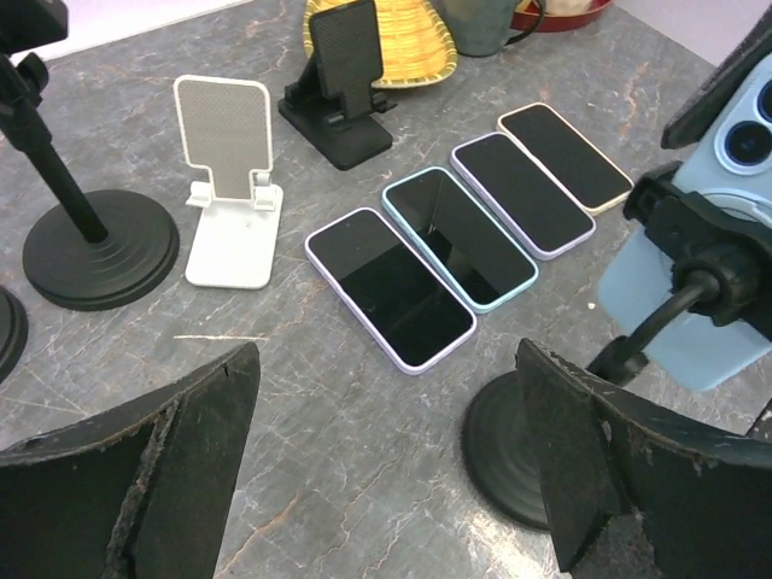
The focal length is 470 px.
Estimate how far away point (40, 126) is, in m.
0.276
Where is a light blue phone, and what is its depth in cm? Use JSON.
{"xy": [467, 247], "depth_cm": 41.4}
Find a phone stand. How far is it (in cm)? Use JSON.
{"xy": [350, 33], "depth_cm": 39.3}
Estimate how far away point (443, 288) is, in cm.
38.9
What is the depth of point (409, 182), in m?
0.447
